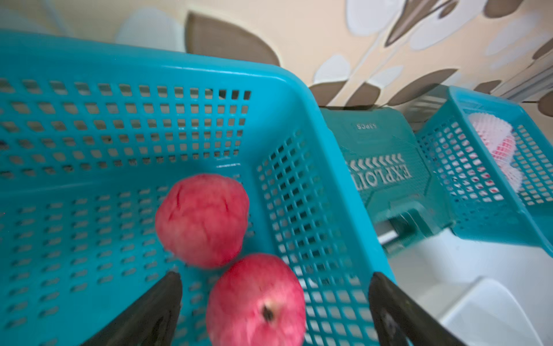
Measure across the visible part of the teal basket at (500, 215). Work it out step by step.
Actual size ≈ 25.5 cm
Opposite edges: (484, 94), (484, 240)
Apparent size = 240 − 94 = 146 px
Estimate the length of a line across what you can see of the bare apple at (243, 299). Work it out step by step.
Actual size ≈ 6.6 cm
Opposite edges: (208, 299), (304, 299)
Apparent size = 304 − 208 = 96 px
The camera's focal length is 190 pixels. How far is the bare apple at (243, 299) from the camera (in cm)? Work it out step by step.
Depth = focal length × actual size / apparent size = 190 × 6.6 / 96 = 13.1 cm
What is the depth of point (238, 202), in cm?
14.8
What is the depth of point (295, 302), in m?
0.129
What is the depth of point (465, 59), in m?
0.304
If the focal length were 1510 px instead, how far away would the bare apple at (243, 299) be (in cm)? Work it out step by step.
Depth = focal length × actual size / apparent size = 1510 × 6.6 / 96 = 103.8 cm
